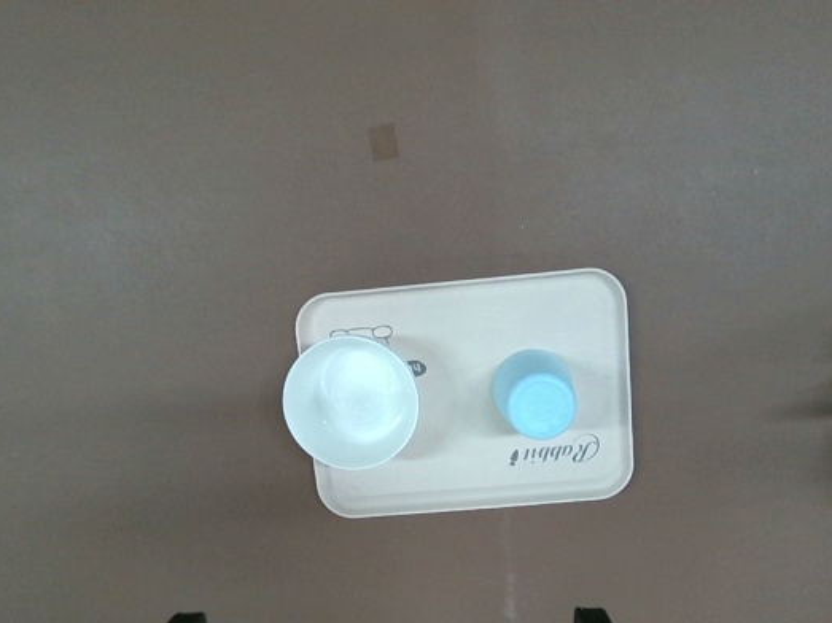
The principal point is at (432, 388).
Relative to the point where the closed fingertips meet, find the position of the light blue cup along the camera axes x right, y forward, z up. Give the answer in centimetres. Answer: [9.0, 33.1, 6.5]
